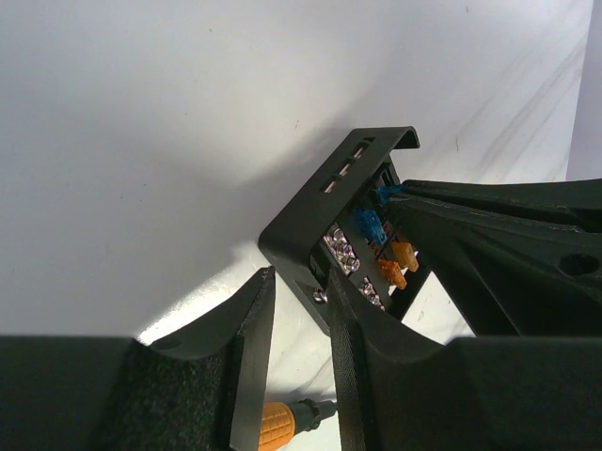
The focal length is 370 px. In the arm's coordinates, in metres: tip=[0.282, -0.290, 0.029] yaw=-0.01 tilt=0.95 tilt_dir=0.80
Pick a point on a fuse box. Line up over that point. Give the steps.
Fuse box: at (310, 211)
Going straight down, the gripper lands at: (285, 271)
Gap right in the picture ~ 0.017 m
Gap up in the picture ~ 0.022 m
Picture right, in the arm's axes = (cos(yaw), sin(yaw)) = (cos(-0.01), sin(-0.01)) = (1.000, -0.010)
Picture up, in the arm's axes = (-sin(yaw), cos(yaw)) = (0.010, 1.000)
Move = gap right * picture right + gap up * picture up = 0.017 * (1.000, -0.010) + 0.022 * (0.010, 1.000) = (0.017, 0.022) m
Goal = tip + move = (0.282, -0.290) + (0.017, 0.022) = (0.299, -0.268) m
Length of the move = sqrt(0.017**2 + 0.022**2) = 0.028 m
Lined up before moving (within 0.02 m)? 0.028 >= 0.02, so no
